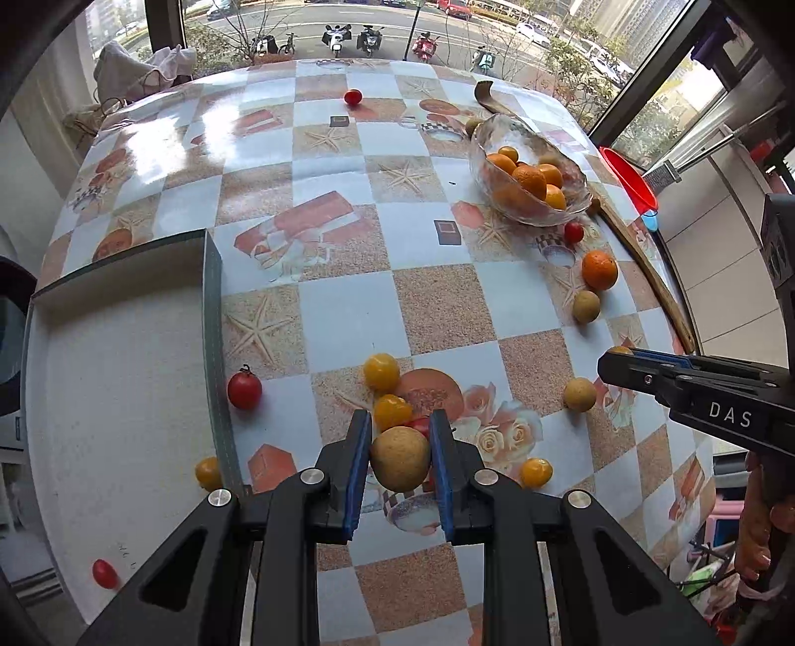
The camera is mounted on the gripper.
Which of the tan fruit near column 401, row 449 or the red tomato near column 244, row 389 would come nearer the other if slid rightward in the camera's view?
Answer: the red tomato
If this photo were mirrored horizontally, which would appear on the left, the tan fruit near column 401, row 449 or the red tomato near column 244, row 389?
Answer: the tan fruit
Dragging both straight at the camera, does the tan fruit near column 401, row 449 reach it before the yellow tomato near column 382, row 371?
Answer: yes
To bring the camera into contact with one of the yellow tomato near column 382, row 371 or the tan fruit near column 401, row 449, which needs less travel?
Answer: the tan fruit
